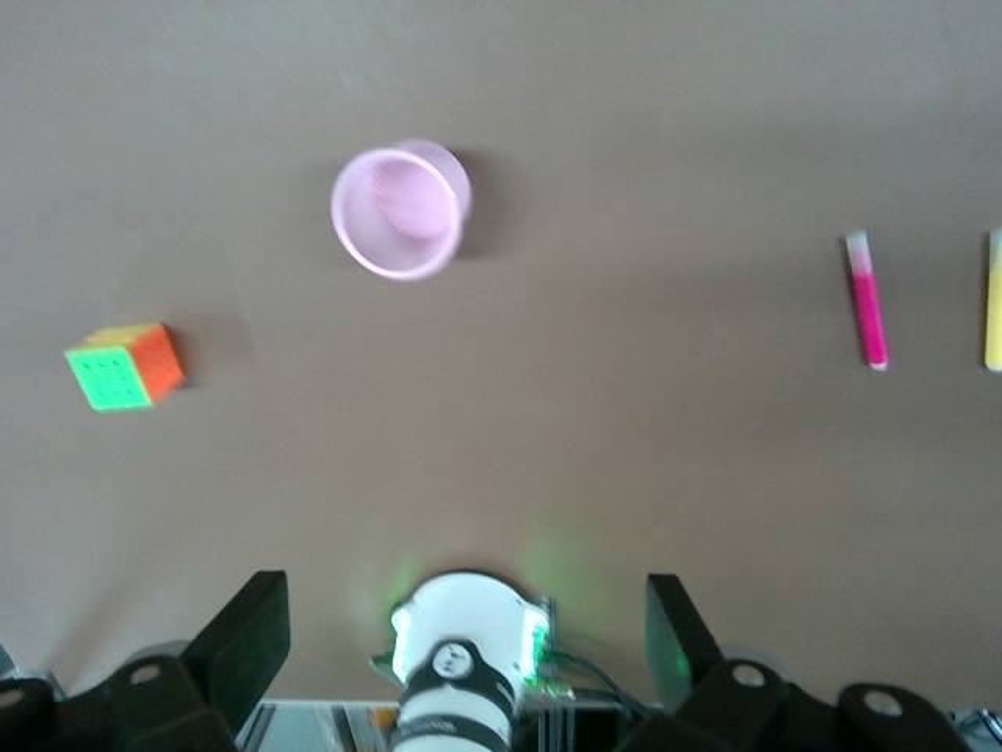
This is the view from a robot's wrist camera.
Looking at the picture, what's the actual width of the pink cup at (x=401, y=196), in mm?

about 91 mm

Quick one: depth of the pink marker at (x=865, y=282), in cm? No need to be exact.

about 52 cm

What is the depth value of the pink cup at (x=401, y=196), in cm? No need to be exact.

about 51 cm

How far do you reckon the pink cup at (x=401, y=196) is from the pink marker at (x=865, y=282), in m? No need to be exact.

about 0.40 m

